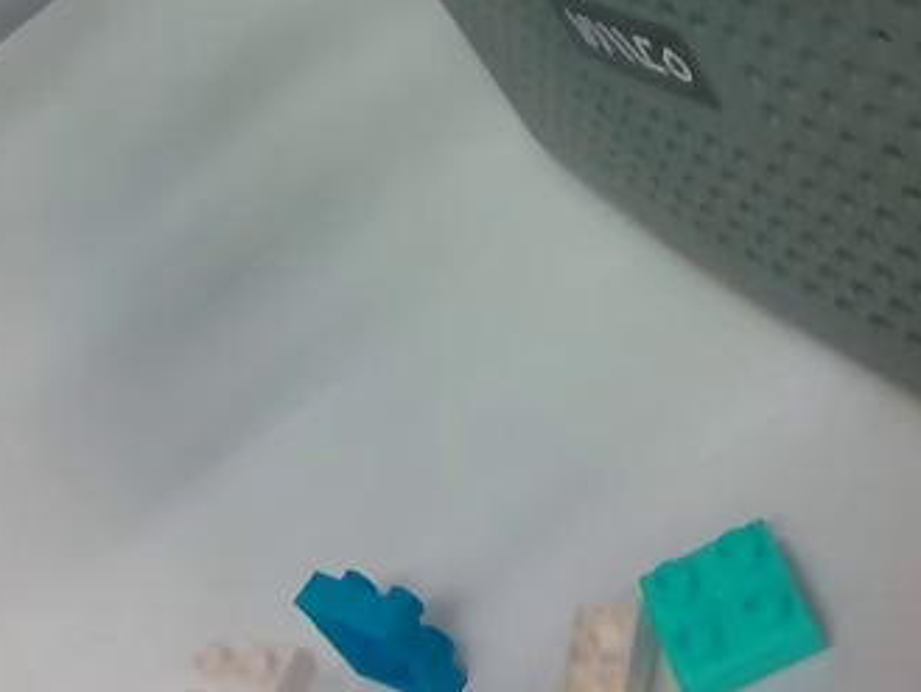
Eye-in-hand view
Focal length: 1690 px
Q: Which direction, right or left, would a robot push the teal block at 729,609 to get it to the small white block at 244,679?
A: left
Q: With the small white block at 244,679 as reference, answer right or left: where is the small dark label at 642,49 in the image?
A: right
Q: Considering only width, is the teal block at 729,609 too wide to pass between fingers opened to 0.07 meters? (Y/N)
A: N
